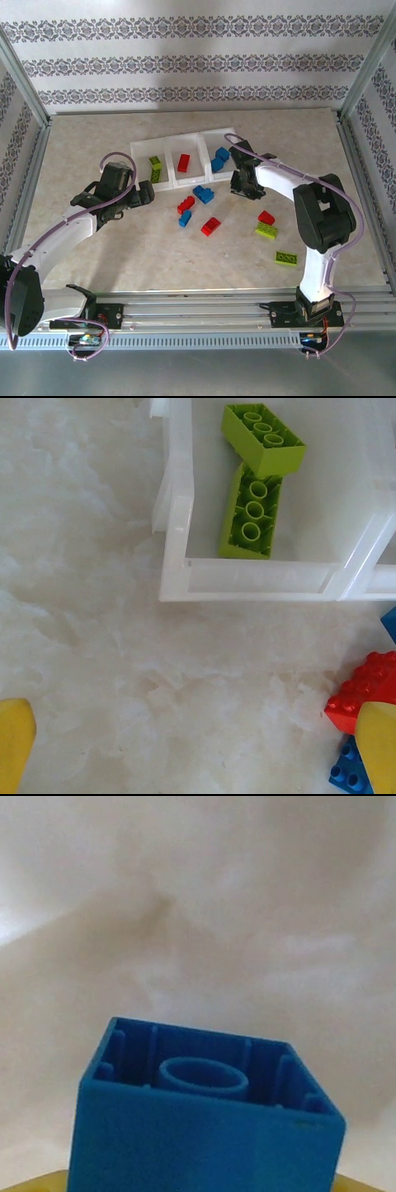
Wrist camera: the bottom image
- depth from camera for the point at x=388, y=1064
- Maybe 10.7 cm.
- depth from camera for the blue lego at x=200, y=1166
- Maybe 6.2 cm.
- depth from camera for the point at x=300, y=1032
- Maybe 10.6 cm.
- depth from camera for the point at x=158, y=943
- Maybe 10.4 cm.
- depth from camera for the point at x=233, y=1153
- Maybe 6.2 cm.
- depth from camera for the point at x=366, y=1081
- Maybe 10.7 cm.
